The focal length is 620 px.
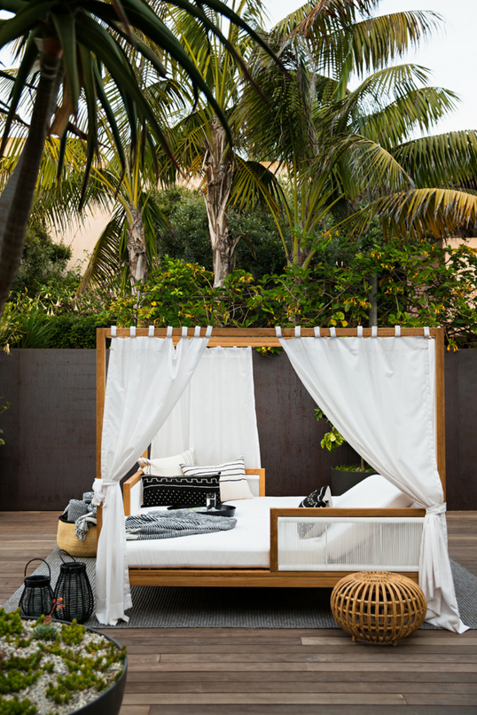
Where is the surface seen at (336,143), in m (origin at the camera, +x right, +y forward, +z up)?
(1.00, 6.28, 2.18)

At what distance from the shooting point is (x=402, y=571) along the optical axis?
364 centimetres

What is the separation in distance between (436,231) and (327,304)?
1.38 m

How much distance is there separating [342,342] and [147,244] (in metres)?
5.71

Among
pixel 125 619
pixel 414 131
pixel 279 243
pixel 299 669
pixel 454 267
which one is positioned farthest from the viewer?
pixel 279 243

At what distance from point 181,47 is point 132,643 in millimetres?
2929

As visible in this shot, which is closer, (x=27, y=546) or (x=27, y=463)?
(x=27, y=546)

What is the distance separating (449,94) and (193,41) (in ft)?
10.3

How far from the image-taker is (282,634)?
3.43m

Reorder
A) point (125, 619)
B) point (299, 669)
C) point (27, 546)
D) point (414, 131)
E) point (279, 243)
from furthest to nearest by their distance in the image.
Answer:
point (279, 243)
point (414, 131)
point (27, 546)
point (125, 619)
point (299, 669)

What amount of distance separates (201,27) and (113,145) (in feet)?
5.02

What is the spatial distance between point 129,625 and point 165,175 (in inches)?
222

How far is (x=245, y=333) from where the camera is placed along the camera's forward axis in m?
3.92

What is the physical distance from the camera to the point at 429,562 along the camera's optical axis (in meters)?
3.55

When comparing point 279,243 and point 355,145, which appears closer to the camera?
point 355,145

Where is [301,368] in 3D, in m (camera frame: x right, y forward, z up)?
(0.39, 3.80, -0.07)

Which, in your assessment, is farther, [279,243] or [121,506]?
[279,243]

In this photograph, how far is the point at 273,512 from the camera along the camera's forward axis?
12.1 ft

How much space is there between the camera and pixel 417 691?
9.05 feet

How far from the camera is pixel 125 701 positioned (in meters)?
2.67

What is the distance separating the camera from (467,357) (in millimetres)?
6742

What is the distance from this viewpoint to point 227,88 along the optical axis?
681cm

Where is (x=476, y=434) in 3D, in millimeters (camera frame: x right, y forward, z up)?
(2580, 6676, -831)
